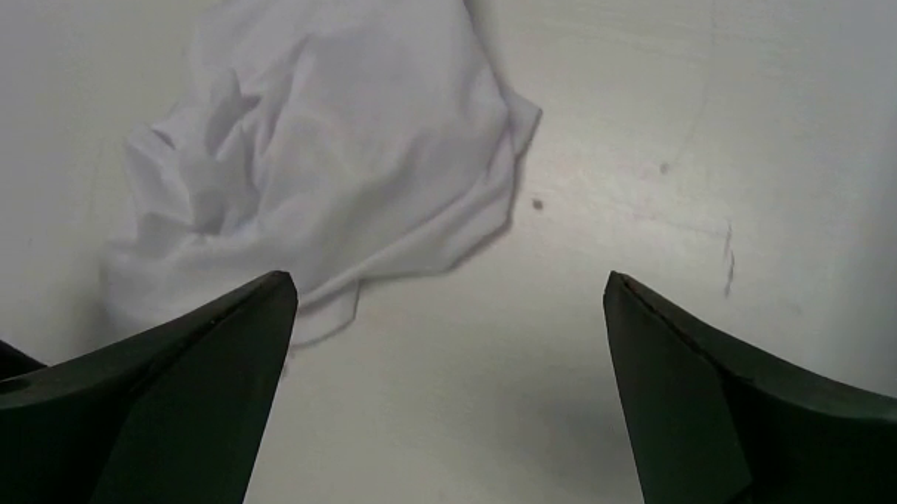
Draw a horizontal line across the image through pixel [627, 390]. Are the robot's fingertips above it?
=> yes
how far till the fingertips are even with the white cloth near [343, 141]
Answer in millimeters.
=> 153mm
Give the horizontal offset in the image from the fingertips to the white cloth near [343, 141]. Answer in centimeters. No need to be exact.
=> 7cm left
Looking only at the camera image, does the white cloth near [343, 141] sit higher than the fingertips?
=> yes
